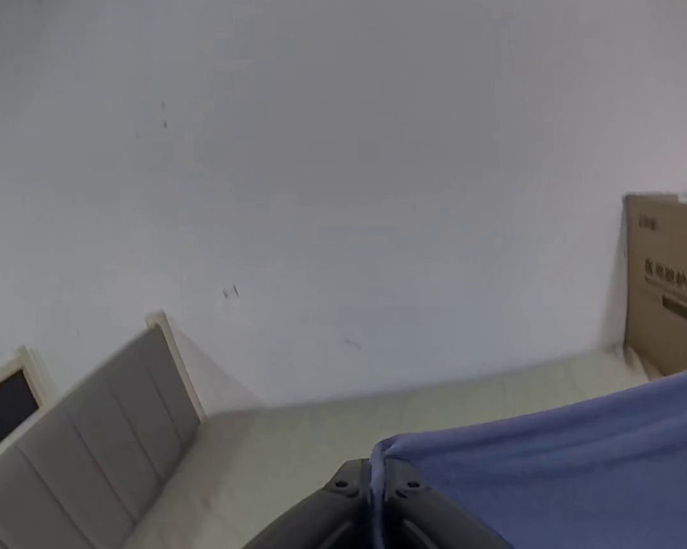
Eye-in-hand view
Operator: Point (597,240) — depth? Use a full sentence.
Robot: The range from the camera to point (597,240) is 94 cm.
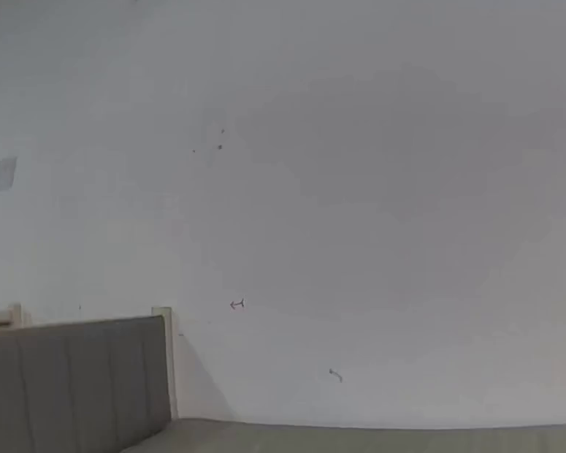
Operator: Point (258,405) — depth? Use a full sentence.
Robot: The range from the camera to point (258,405) is 131 cm.
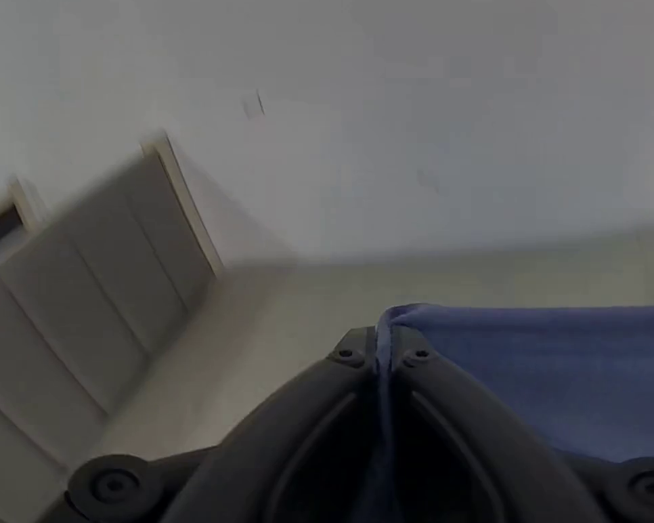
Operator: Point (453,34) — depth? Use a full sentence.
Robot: The range from the camera to point (453,34) is 57 cm.
